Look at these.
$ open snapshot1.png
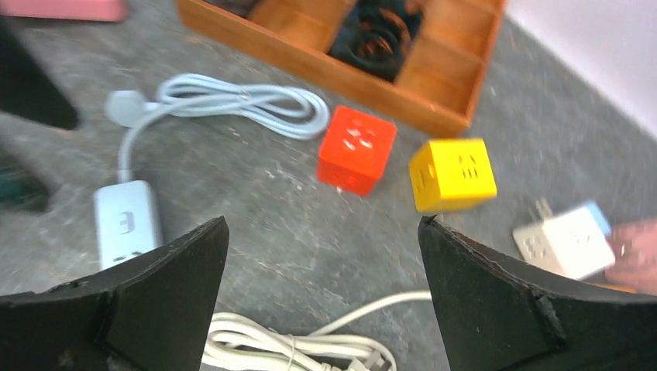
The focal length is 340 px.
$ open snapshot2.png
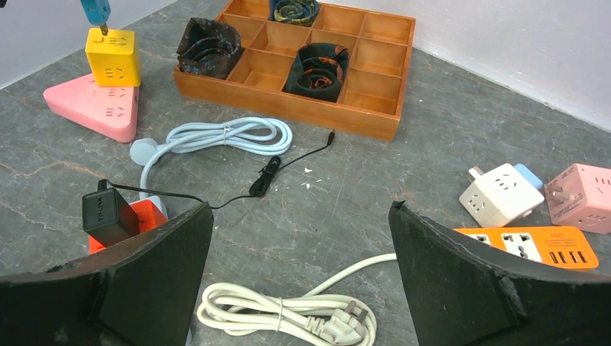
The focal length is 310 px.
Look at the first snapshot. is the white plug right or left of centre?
right

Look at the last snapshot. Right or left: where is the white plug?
right

